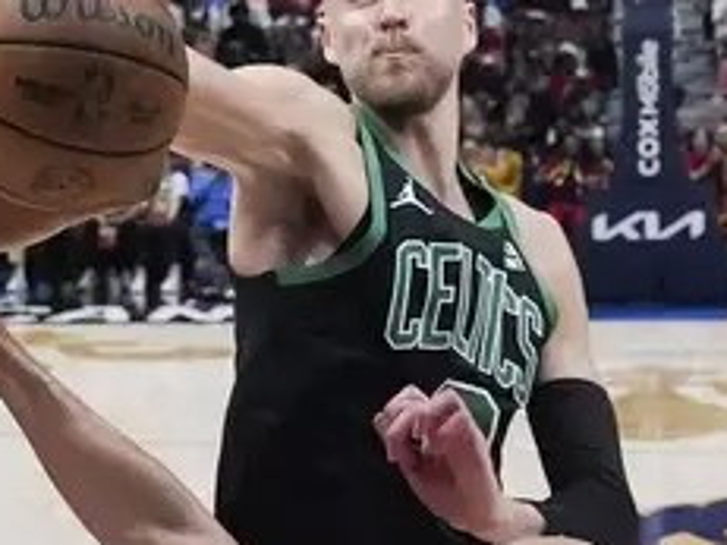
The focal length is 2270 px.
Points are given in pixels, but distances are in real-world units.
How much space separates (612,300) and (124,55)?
524 inches

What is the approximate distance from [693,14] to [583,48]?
232 cm

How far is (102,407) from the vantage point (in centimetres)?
1043

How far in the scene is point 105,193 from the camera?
234 cm

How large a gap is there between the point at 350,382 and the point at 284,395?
9 cm

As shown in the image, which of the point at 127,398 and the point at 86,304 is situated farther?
the point at 86,304

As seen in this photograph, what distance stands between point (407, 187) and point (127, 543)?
2.76 ft

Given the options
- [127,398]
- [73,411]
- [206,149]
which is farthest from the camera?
[127,398]

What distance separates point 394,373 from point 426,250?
0.54 ft

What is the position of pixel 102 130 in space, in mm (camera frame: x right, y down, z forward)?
(-264, -143, 2280)

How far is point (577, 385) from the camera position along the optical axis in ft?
10.2

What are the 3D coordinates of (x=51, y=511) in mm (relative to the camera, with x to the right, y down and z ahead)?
(-1116, 860, 8084)

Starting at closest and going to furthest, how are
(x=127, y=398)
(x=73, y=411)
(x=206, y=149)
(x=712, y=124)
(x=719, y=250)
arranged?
(x=73, y=411) < (x=206, y=149) < (x=127, y=398) < (x=719, y=250) < (x=712, y=124)

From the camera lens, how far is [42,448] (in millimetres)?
2227

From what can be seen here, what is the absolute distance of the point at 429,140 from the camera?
3111mm

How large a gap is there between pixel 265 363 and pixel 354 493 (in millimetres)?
203

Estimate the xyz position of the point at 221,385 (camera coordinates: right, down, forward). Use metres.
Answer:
(-0.70, 0.56, 11.25)

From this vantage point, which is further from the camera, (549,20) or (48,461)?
(549,20)

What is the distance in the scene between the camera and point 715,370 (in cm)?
1190

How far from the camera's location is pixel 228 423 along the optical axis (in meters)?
2.99

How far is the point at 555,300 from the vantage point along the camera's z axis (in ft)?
10.3

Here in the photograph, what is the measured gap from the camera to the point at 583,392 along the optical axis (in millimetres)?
3105

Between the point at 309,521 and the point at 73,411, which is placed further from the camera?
the point at 309,521
